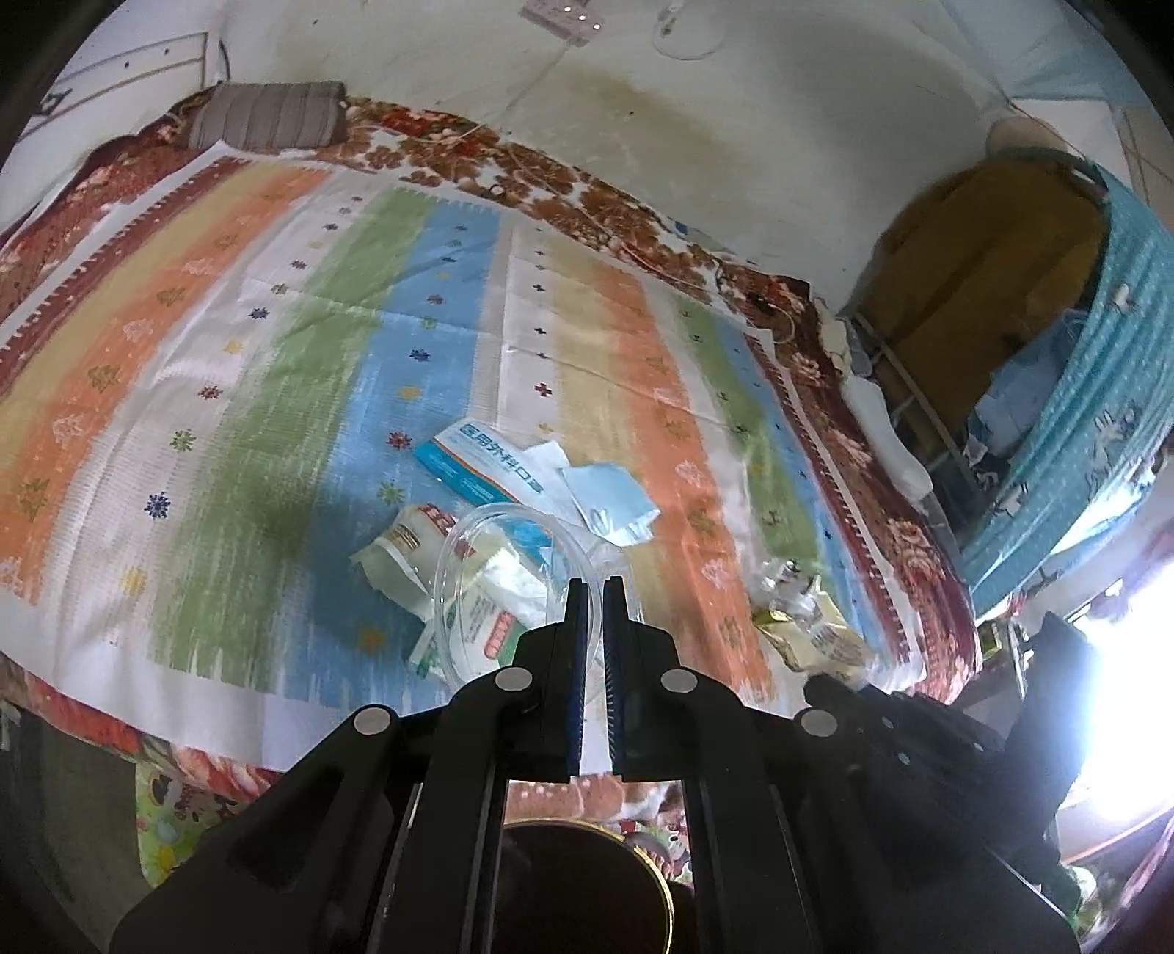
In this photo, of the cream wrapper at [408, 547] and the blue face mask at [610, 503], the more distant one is the blue face mask.
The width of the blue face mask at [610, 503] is 96 millimetres.
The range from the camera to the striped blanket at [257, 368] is 321 millimetres.
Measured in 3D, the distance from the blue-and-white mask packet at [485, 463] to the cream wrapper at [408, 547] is 148 millimetres.
